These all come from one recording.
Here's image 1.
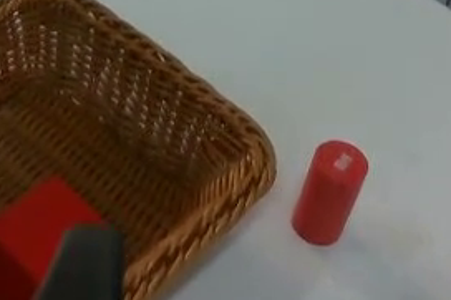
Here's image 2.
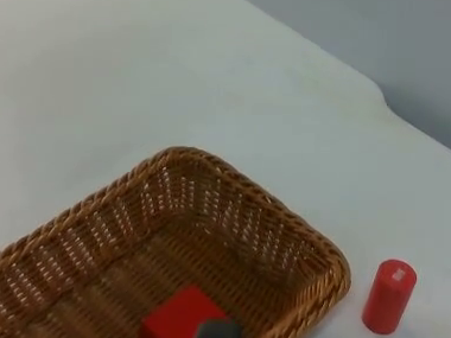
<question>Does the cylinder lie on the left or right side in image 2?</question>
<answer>Right</answer>
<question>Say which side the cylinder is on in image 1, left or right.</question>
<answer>Right</answer>
